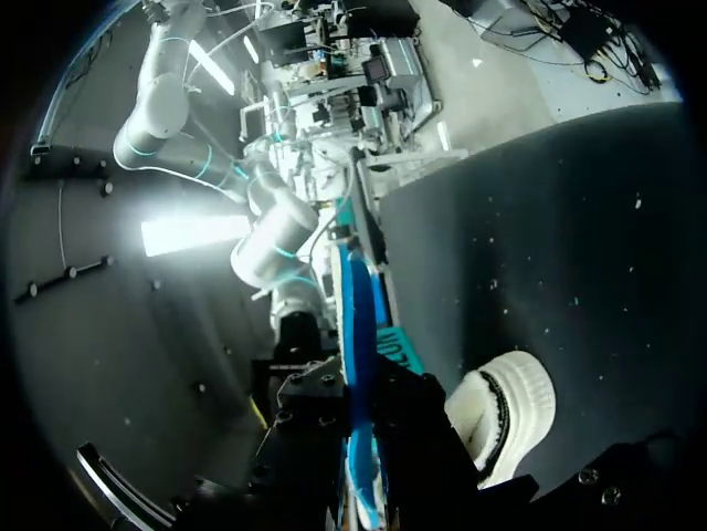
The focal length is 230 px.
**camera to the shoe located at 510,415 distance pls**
10.2 cm.

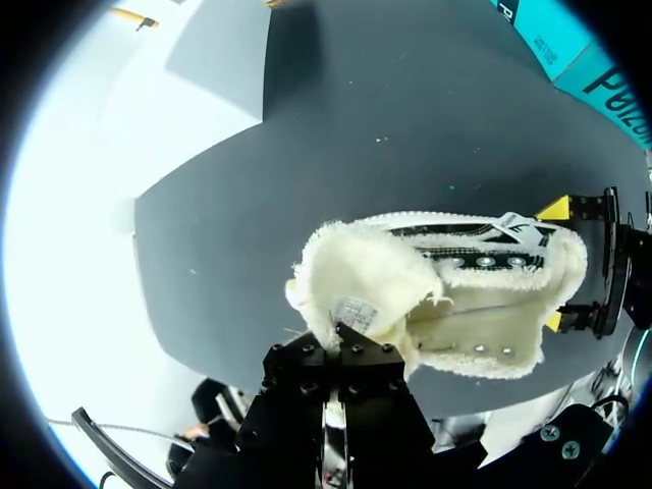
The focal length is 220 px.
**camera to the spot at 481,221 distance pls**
15.1 cm.

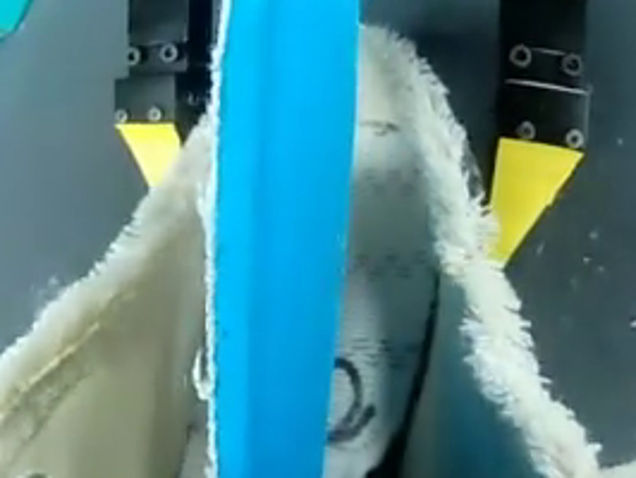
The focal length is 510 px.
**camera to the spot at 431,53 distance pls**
16.3 cm.

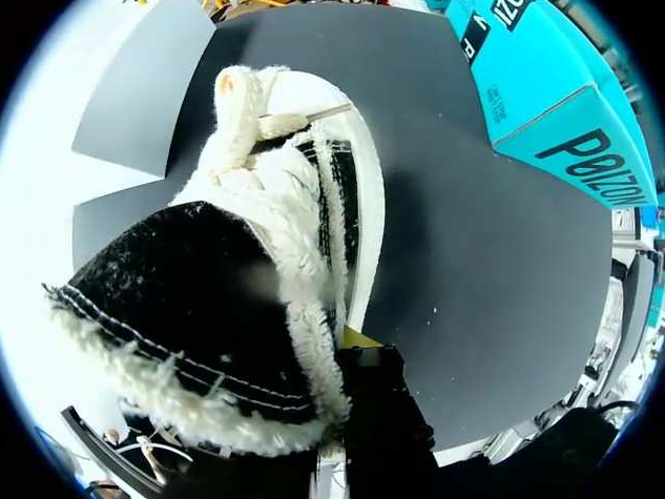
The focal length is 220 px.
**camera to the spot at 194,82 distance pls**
19.6 cm.

